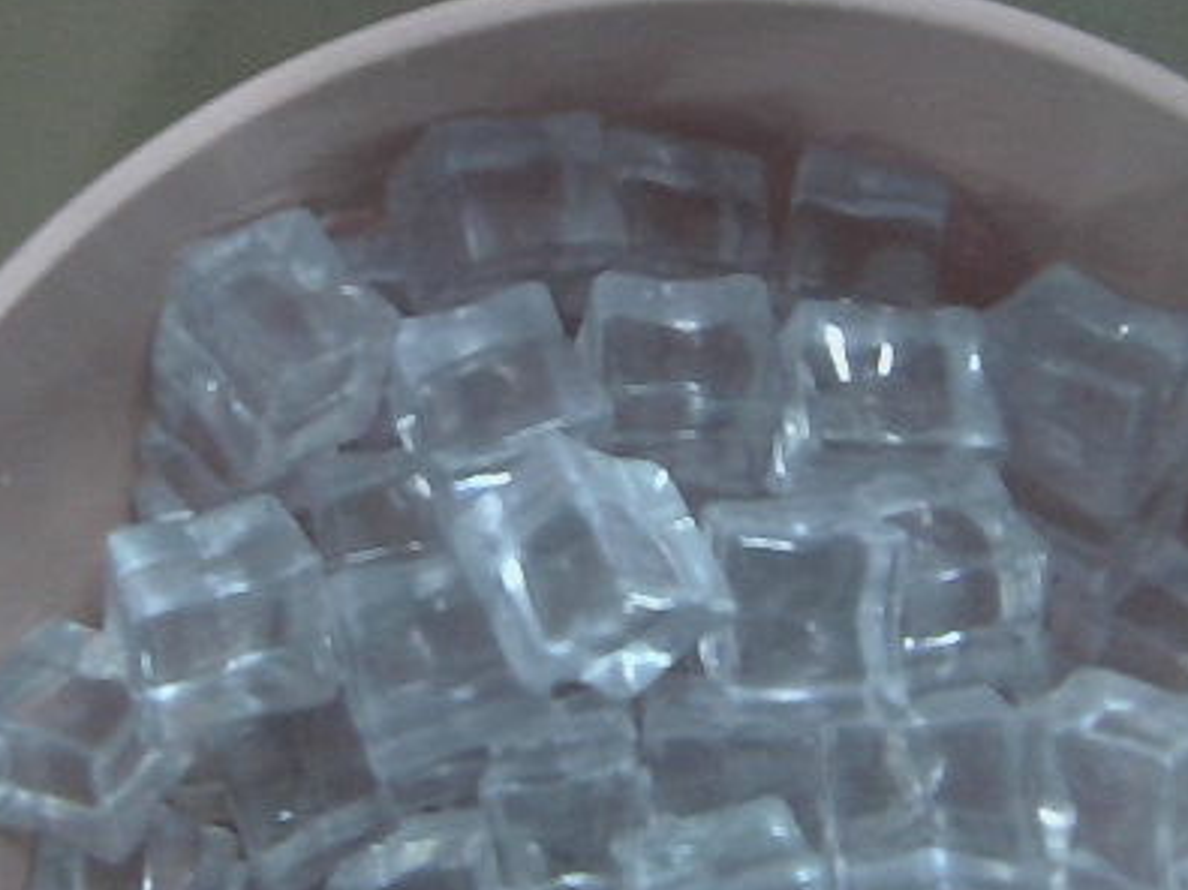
Please check if the cube near (x=578, y=545)'s width goes beyond 4.7 cm. -> no
depth of the cube near (x=578, y=545)
Tell me briefly. -> 16.4 cm or so.
